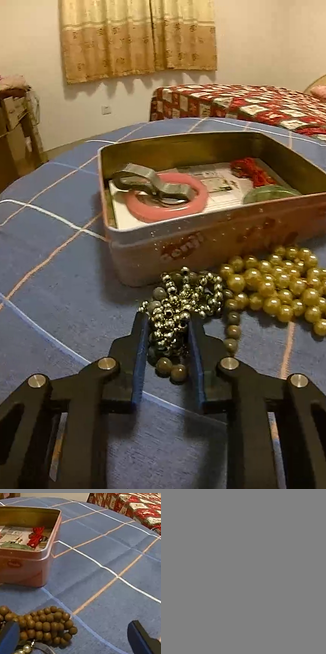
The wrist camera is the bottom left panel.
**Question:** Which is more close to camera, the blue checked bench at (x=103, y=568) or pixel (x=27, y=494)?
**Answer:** blue checked bench at (x=103, y=568)

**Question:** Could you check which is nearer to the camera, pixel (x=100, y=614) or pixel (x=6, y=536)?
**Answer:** pixel (x=100, y=614)

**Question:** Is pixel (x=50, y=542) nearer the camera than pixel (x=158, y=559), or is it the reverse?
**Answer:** pixel (x=50, y=542)

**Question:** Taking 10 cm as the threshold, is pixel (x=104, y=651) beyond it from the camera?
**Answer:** yes

